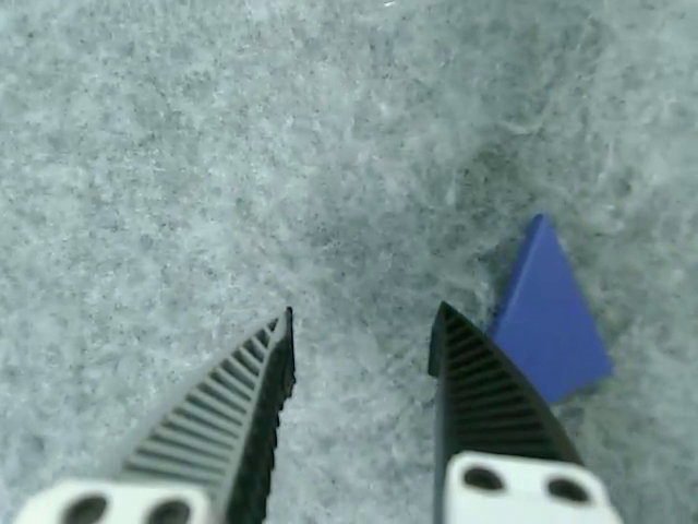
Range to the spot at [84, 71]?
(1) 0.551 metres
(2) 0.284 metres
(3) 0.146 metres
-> (3) 0.146 metres
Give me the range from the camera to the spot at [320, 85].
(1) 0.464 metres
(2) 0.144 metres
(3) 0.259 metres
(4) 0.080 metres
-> (2) 0.144 metres
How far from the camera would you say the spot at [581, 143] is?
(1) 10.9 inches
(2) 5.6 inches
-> (2) 5.6 inches
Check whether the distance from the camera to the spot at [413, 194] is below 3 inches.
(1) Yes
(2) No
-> (2) No
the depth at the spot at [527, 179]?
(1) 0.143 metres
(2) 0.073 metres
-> (1) 0.143 metres
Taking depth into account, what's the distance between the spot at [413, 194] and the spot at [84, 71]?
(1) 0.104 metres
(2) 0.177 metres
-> (1) 0.104 metres
